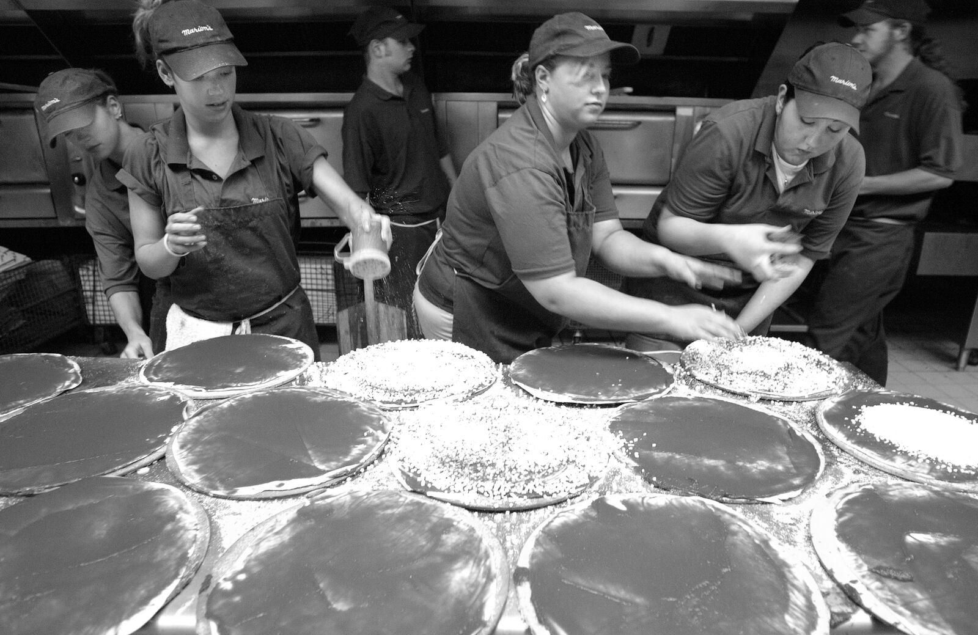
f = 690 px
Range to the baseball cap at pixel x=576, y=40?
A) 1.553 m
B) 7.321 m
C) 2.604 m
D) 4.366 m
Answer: A
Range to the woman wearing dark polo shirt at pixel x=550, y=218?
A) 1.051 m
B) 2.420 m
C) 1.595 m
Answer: C
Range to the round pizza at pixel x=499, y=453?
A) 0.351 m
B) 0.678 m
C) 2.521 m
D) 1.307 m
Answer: D
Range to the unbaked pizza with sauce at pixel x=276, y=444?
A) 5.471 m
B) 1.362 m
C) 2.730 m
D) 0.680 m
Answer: B
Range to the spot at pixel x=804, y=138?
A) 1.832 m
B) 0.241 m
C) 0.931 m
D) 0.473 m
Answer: A
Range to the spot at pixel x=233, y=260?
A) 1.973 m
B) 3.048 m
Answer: A
